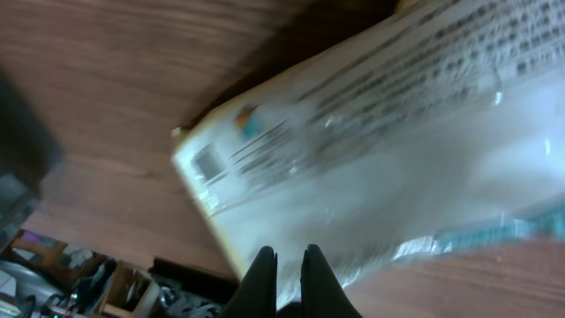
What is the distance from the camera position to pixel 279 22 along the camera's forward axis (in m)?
0.116

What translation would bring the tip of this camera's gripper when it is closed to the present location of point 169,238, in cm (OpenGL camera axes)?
(-12.9, -5.7, -23.0)

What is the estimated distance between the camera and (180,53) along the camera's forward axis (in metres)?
0.140

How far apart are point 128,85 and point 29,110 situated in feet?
0.365

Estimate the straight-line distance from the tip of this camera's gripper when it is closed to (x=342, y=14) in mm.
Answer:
92

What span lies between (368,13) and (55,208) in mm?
425

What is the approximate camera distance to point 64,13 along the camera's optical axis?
14.2 centimetres

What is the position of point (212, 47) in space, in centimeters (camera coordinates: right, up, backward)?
(-3.3, 5.2, -13.3)

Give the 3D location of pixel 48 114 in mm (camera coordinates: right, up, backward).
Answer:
(-177, 34, -213)

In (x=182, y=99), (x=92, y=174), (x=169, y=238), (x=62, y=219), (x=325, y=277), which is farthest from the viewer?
(x=62, y=219)

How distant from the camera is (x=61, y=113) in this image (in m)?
0.207

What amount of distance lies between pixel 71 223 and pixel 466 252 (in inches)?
17.77

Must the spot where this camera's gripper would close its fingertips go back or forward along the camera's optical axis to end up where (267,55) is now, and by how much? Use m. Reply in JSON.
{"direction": "forward", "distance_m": 0.033}

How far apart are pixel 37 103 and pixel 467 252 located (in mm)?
319

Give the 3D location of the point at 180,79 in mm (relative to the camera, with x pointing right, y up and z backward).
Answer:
(-55, 43, -152)

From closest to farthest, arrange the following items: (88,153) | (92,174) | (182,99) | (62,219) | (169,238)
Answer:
(182,99) < (88,153) < (92,174) < (169,238) < (62,219)

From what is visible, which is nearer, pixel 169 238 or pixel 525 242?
pixel 525 242

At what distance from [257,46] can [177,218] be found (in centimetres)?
21.0

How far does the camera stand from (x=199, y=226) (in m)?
0.279

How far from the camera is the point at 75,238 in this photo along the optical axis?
43.6 cm

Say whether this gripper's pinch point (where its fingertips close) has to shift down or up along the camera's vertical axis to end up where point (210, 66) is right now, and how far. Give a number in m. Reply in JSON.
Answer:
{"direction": "up", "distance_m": 0.080}

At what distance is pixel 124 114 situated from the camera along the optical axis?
0.187m

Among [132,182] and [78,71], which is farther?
[132,182]

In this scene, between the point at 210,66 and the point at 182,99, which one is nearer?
the point at 210,66

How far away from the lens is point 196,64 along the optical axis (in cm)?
14.3

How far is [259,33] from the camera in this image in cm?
12.2

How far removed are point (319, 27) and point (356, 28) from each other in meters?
0.014
